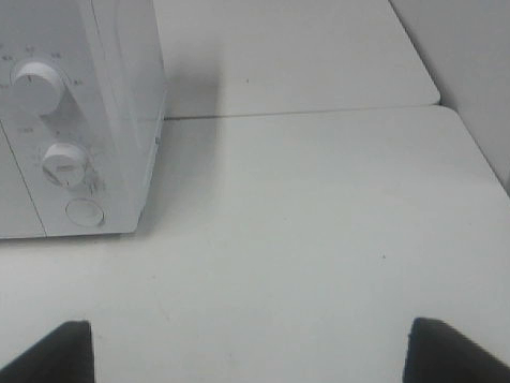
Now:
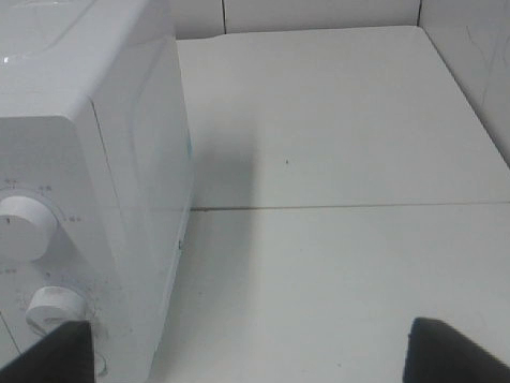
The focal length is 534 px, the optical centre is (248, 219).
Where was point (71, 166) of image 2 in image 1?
[75, 37]
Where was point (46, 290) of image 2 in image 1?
[57, 145]
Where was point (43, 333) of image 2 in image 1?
[55, 179]
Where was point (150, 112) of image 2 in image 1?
[129, 17]
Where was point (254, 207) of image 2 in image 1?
[219, 116]
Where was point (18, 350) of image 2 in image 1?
[33, 204]
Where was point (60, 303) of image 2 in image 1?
[68, 153]
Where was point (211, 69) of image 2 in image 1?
[179, 8]
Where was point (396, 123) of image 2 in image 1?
[342, 49]
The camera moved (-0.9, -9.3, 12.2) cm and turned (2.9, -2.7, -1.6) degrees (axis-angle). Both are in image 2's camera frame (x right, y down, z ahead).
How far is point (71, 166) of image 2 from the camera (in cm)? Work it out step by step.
Same point in image 1: (75, 37)
Lens distortion: small
Without the rotation = (75, 37) rotated by (-2.9, 2.7, 1.6) degrees = (109, 65)
Disparity in y = 65 - 166 = -101 px
Pixels from centre = 65 - 219 = -154 px
Depth = (focal length × move down - pixels from centre × move ahead) / disparity = (534 × (-9.3) - (-154) × 12.2) / (-101) = (-4966.2 - (-1878.8)) / (-101) = -3087.4 / (-101) = 30.6 cm
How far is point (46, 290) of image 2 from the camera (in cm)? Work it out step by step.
Same point in image 1: (57, 145)
Lens distortion: small
Without the rotation = (57, 145) rotated by (-2.9, 2.7, 1.6) degrees = (88, 168)
Disparity in y = 168 - 290 = -122 px
Pixels from centre = 168 - 219 = -51 px
Depth = (focal length × move down - pixels from centre × move ahead) / disparity = (534 × (-9.3) - (-51) × 12.2) / (-122) = (-4966.2 - (-622.2)) / (-122) = -4344 / (-122) = 35.6 cm
